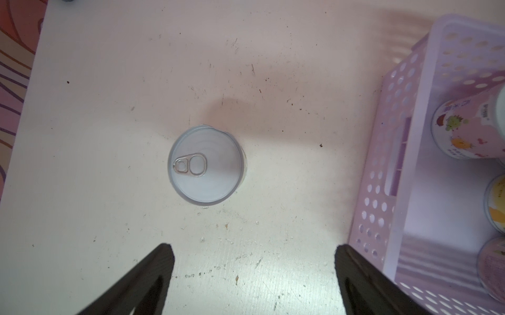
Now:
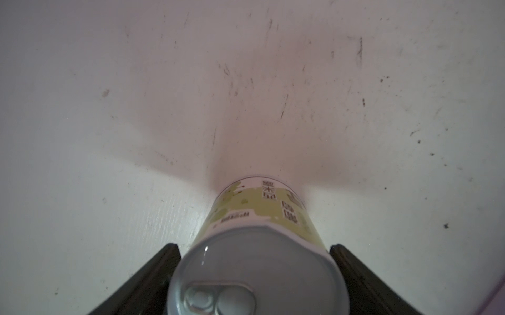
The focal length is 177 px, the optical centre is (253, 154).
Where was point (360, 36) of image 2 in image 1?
[251, 64]
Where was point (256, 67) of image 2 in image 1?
[206, 84]
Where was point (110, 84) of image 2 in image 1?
[135, 104]
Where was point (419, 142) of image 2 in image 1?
[292, 104]
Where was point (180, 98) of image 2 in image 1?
[170, 104]
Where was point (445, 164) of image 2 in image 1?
[309, 113]
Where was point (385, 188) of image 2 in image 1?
[282, 131]
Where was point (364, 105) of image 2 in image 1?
[260, 92]
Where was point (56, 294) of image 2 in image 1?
[94, 241]
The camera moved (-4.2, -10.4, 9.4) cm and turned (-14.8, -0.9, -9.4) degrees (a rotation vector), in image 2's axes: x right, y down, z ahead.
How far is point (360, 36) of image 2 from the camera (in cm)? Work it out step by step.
In image 1: (251, 64)
Lens distortion: small, but non-square pixels can throw off triangulation
Estimated depth ≈ 11.1 cm
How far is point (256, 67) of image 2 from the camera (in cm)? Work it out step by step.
In image 1: (206, 84)
Lens distortion: small, but non-square pixels can throw off triangulation
Estimated depth ≈ 11.6 cm
